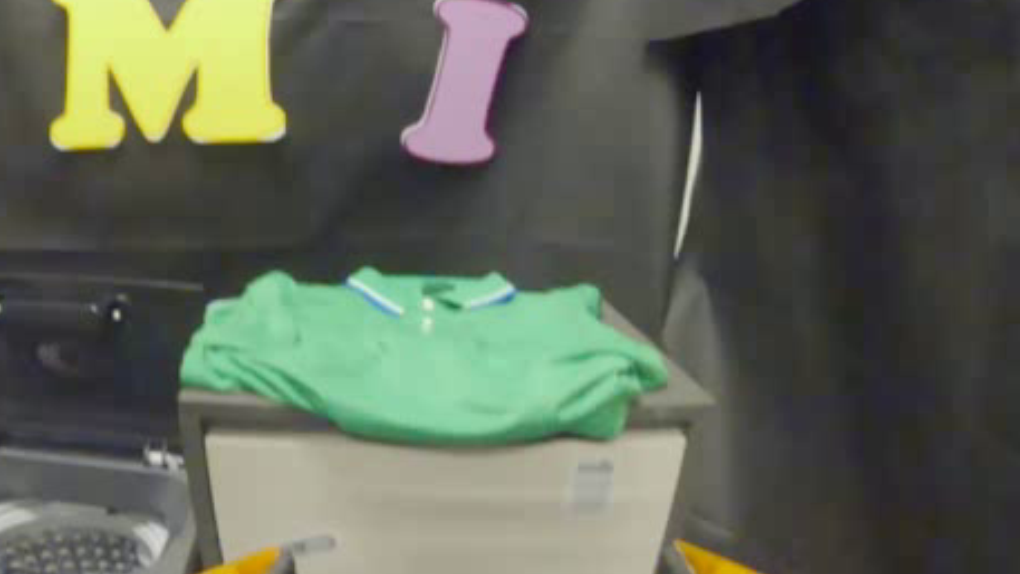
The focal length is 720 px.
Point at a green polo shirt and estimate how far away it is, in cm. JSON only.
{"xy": [416, 356], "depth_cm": 50.5}
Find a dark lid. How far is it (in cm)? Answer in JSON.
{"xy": [59, 345], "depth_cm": 70.0}
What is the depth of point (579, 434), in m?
0.493
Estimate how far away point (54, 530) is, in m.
0.695
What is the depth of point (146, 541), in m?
0.709
